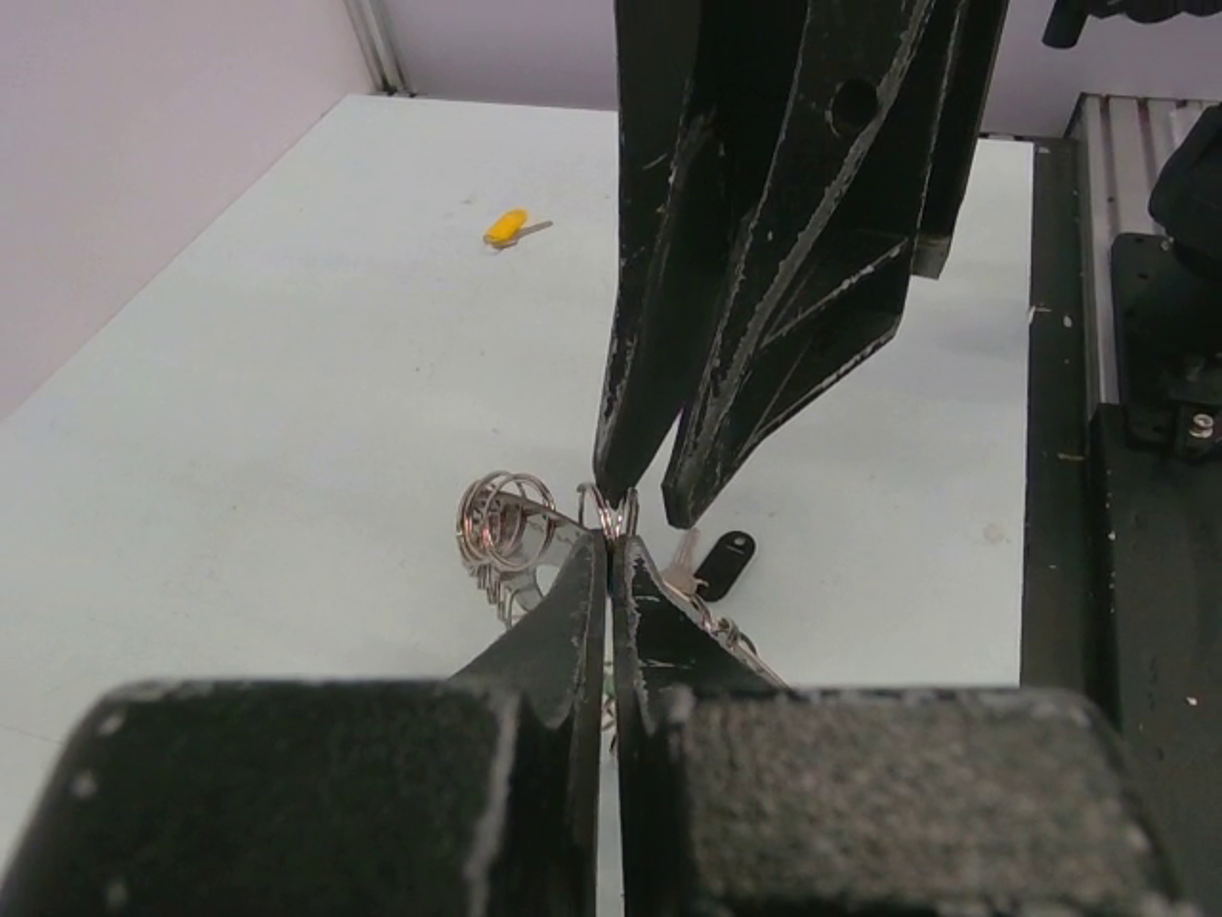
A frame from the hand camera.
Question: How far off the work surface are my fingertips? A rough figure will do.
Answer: approx. 10 inches

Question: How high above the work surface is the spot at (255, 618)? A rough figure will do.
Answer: approx. 0 inches

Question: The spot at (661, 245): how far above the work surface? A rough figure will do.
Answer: approx. 11 inches

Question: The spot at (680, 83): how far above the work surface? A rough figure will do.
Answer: approx. 12 inches

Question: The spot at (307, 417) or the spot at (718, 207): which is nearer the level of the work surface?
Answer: the spot at (307, 417)

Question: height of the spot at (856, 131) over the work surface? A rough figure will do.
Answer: approx. 12 inches

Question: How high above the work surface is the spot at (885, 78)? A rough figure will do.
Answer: approx. 12 inches

